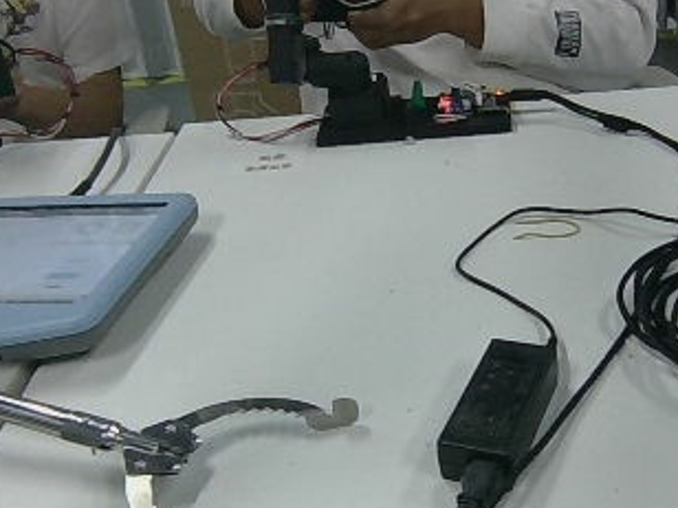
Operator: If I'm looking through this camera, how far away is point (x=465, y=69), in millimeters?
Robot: It's 1286 mm away.
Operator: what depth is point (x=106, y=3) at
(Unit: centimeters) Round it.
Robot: Approximately 141 cm.
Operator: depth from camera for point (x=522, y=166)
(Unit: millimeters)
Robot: 936 mm.
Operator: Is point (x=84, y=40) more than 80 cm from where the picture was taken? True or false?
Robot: true
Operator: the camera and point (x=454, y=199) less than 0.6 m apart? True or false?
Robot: false
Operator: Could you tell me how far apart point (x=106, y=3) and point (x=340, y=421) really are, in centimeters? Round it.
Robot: I get 93 cm.
